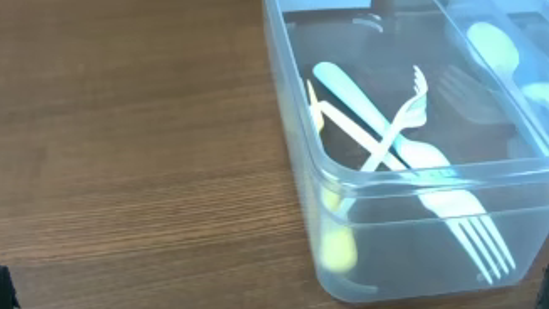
If you measured from the camera, would the surface at x=126, y=266 or the surface at x=173, y=180 be closer?
(A) the surface at x=126, y=266 (B) the surface at x=173, y=180
-> (A)
Which is closer to the camera if you compare the surface at x=380, y=26 and the surface at x=363, y=294?
(A) the surface at x=363, y=294 (B) the surface at x=380, y=26
-> (A)
What's the spatial distance between the surface at x=318, y=289 and the surface at x=296, y=235?
(A) 0.8 in (B) 1.4 in
-> (B)
How much distance lies between the surface at x=363, y=294 and the surface at x=113, y=210, point to point?
(A) 6.1 in (B) 11.1 in (C) 37.1 in (D) 20.3 in
-> (A)
At what distance from the camera does the surface at x=296, y=235 appear?
(A) 8.5 in (B) 18.0 in (C) 12.4 in (D) 26.1 in
-> (C)
Is the surface at x=113, y=210 at less than 5.3 in from the camera?
(A) No (B) Yes
-> (A)
